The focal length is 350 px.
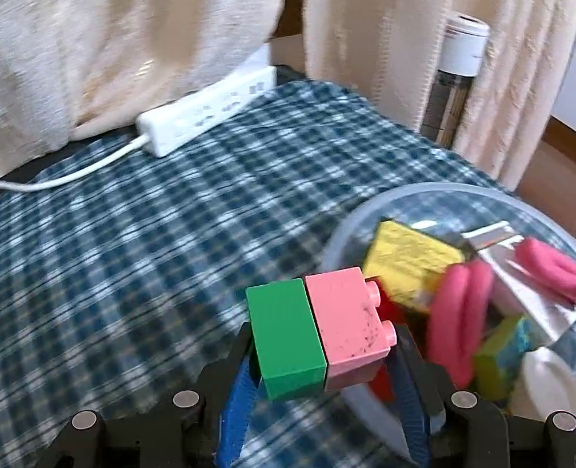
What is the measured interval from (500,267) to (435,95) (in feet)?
1.49

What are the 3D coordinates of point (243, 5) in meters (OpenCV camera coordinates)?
(-0.048, -0.221, 0.289)

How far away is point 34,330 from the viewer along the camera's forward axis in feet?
0.68

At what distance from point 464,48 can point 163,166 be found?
0.49 m

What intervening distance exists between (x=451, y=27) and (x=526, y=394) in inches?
21.17

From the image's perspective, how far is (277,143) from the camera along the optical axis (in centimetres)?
36.0

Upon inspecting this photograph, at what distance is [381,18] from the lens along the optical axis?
43.5 centimetres

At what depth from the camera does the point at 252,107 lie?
0.41 meters

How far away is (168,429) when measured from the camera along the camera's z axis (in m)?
0.07

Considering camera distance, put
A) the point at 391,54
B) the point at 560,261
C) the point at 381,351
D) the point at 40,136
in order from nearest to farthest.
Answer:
the point at 381,351, the point at 560,261, the point at 40,136, the point at 391,54

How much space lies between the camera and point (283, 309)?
10.6cm

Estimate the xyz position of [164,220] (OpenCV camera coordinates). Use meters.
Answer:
(-0.104, -0.012, 0.284)

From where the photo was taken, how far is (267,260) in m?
0.25

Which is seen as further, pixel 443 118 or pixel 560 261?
pixel 443 118

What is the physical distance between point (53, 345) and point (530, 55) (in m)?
1.28

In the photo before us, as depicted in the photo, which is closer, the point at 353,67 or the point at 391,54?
the point at 391,54

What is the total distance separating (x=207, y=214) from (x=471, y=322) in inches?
8.35

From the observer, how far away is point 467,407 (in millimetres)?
67

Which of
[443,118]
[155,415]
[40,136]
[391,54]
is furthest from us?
[443,118]

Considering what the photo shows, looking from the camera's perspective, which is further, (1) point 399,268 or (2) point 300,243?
(2) point 300,243

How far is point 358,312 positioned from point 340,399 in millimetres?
105

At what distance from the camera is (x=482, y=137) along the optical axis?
3.431 feet

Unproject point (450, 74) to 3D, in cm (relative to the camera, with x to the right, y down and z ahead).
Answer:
(27.3, -27.8, 51.7)
